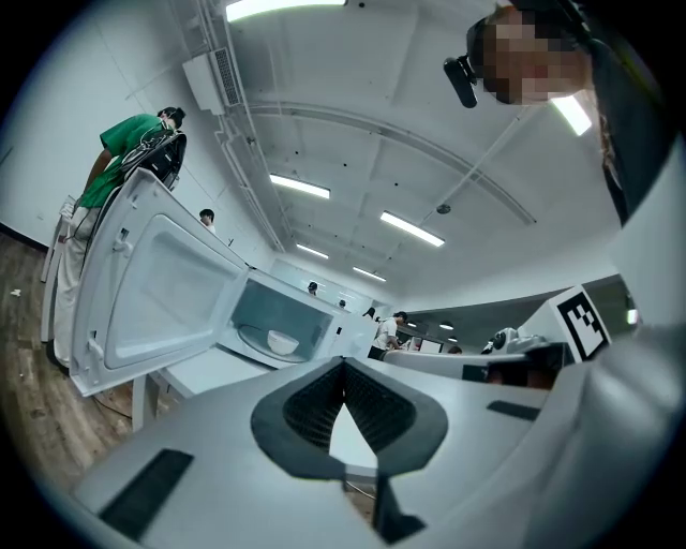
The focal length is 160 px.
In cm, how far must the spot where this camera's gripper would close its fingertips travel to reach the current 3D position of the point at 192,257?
25.6

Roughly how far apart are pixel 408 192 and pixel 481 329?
408.6 cm

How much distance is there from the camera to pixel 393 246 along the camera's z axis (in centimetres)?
461.1

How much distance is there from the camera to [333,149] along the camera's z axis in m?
2.567

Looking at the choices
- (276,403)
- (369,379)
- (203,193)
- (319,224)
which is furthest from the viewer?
(319,224)

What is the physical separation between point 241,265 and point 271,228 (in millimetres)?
4960

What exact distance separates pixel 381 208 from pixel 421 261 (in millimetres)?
2126

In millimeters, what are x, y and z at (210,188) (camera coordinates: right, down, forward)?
(-2614, -1787, 2489)

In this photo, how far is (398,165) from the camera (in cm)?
244.2

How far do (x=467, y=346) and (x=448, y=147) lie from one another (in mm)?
4875

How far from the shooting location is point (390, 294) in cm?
596.4

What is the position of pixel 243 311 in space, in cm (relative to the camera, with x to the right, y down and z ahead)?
(-38.6, 13.9, 58.3)

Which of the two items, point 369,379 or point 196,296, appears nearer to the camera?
point 369,379

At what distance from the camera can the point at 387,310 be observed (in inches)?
225.29

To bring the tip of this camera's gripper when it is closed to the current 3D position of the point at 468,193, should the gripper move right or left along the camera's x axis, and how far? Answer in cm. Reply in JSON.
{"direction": "right", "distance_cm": 218.5}

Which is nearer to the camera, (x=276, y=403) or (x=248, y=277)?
(x=276, y=403)

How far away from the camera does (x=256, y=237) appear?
4852 mm

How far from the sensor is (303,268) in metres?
6.075

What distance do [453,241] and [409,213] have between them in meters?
1.243

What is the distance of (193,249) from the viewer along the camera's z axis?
0.183 m

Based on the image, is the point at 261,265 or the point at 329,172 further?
the point at 261,265

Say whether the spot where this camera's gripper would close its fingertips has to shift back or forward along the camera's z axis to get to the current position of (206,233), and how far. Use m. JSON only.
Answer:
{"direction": "forward", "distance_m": 0.085}

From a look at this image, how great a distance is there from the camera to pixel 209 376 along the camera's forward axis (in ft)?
0.800

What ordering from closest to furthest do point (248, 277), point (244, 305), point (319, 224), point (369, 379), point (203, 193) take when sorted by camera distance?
1. point (369, 379)
2. point (248, 277)
3. point (244, 305)
4. point (203, 193)
5. point (319, 224)

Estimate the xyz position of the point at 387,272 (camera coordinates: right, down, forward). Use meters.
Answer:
(1.807, -0.149, 6.090)

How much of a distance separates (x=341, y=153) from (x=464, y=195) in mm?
2361

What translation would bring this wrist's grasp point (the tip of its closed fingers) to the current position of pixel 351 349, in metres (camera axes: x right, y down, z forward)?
(0.023, 0.160, 0.342)
